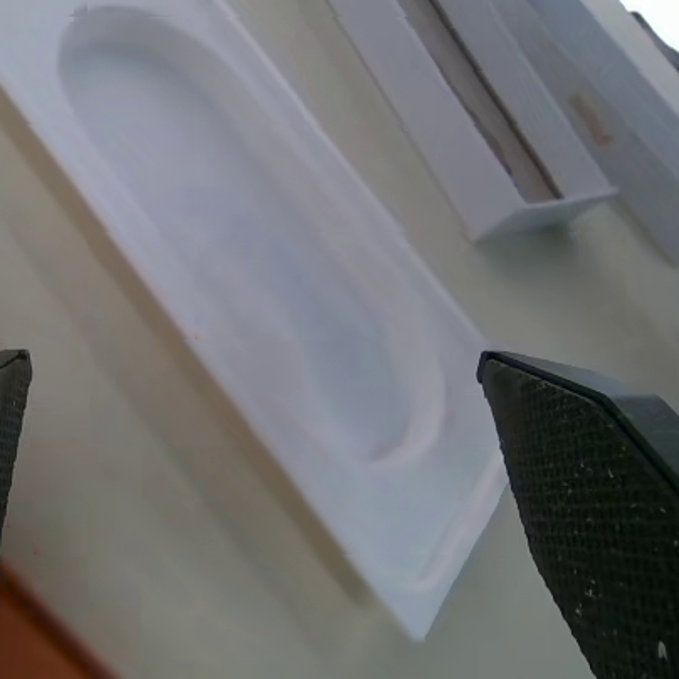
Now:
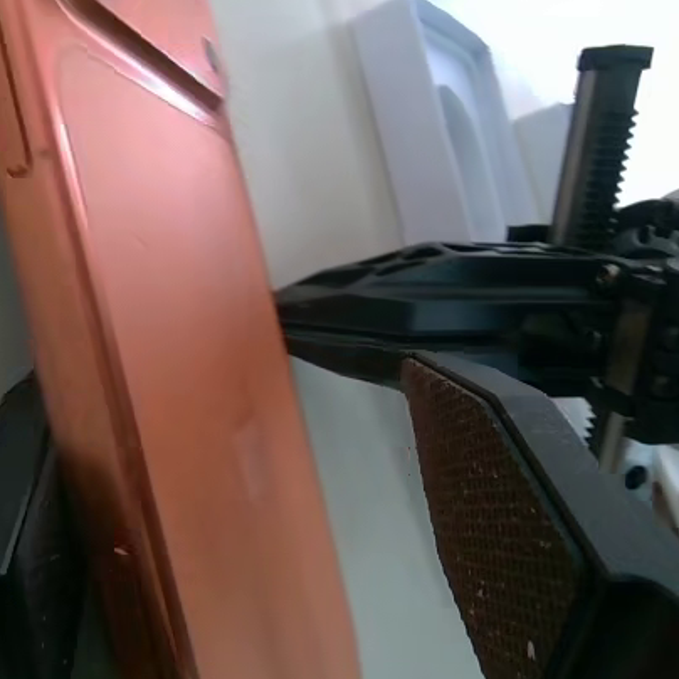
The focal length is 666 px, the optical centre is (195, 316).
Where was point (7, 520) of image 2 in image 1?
on the gripper
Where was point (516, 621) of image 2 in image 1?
on the gripper
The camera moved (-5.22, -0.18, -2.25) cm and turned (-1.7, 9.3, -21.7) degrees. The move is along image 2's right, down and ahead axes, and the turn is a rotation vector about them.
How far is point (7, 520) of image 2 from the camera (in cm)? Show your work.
In image 1: it moves with the camera, so can't triangulate
Depth: about 6.3 cm
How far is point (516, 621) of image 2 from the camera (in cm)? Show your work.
In image 1: it moves with the camera, so can't triangulate
Depth: about 6.6 cm
